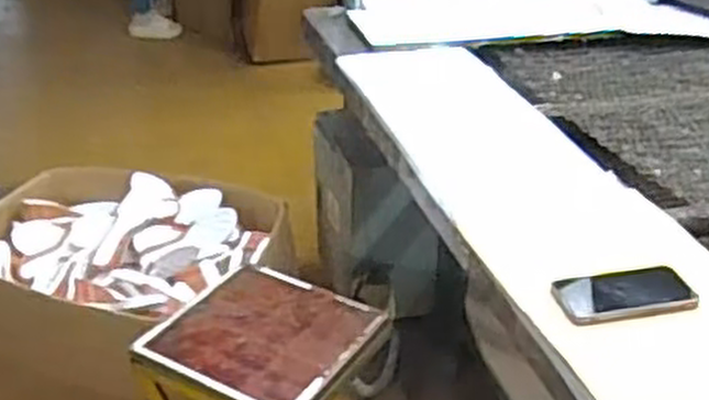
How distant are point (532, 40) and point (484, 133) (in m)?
0.52

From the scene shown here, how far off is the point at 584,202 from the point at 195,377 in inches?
24.90

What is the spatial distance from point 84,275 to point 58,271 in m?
0.05

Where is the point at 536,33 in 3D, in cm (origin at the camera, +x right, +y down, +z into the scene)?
(40.4, -36.8, 193.5)

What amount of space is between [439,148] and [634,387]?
60.7 cm

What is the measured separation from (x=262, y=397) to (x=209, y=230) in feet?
2.42

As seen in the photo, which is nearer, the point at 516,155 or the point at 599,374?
the point at 599,374

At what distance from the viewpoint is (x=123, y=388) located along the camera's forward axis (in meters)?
1.84

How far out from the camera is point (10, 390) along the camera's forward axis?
6.306ft

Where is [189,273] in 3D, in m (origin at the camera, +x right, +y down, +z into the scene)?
(-0.348, 0.154, 1.861)

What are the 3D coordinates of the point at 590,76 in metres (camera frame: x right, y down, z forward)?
(0.476, -0.249, 1.758)

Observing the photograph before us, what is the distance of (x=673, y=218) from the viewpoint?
121.0 centimetres

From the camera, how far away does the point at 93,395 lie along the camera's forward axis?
73.72 inches

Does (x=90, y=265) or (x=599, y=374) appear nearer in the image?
(x=599, y=374)

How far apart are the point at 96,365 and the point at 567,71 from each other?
1.14m

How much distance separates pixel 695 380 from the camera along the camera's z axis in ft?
2.97

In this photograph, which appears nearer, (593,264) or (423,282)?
(593,264)

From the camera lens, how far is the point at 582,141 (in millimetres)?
1477

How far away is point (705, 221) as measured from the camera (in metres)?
1.23

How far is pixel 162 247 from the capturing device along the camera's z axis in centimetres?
189.3

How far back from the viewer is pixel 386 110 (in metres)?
1.51

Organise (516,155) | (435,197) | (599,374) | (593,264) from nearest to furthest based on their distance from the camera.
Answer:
(599,374) < (593,264) < (435,197) < (516,155)

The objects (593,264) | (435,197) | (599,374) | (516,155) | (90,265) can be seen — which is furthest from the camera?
(90,265)
